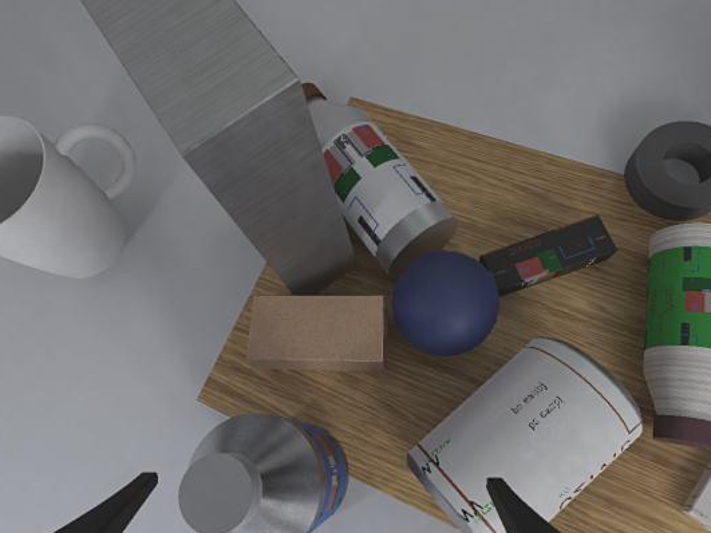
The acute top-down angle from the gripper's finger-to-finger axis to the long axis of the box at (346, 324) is 2 deg.
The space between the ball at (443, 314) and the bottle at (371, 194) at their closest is 0.6 centimetres.
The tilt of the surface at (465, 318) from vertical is 54 deg.
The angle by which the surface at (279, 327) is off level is 0 deg.
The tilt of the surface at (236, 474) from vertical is 90 deg.
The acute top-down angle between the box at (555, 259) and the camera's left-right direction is 18 deg.
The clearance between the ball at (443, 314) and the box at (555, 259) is 0.8 centimetres.
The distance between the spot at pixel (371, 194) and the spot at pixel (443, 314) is 9.3 centimetres.
